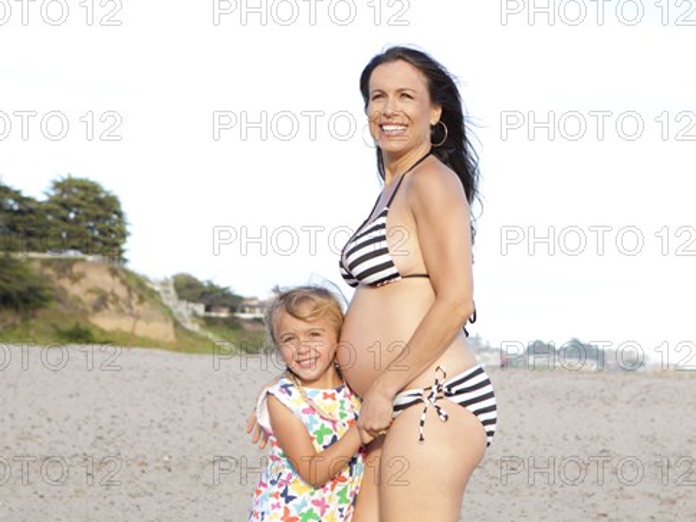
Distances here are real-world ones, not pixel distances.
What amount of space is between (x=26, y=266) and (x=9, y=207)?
4.89 meters

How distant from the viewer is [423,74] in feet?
11.9

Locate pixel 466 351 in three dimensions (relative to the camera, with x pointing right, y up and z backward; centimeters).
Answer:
(32, -25, -349)

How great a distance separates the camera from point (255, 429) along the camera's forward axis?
3.95 metres

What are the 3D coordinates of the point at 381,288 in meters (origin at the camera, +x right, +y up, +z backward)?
(0.09, -0.08, -3.51)

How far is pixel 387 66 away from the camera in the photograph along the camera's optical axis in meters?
3.64

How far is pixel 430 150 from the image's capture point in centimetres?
375

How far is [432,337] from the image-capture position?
3.32m

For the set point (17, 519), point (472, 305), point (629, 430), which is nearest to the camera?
point (472, 305)

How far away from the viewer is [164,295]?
40682 millimetres

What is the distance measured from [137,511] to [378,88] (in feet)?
21.6

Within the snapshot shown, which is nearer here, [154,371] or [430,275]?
[430,275]

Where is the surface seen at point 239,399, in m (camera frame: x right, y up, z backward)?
(-1.21, -1.54, -14.26)

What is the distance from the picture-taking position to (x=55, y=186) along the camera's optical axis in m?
36.9

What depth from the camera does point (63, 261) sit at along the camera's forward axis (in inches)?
1366

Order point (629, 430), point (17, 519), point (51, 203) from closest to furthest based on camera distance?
point (17, 519), point (629, 430), point (51, 203)

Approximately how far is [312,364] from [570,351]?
8.70m

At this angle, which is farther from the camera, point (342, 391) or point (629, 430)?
point (629, 430)

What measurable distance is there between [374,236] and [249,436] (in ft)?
31.7

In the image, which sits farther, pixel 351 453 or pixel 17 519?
pixel 17 519

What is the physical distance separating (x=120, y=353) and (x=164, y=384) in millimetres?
1940

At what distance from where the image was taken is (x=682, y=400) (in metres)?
15.3

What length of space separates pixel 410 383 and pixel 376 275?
314 millimetres
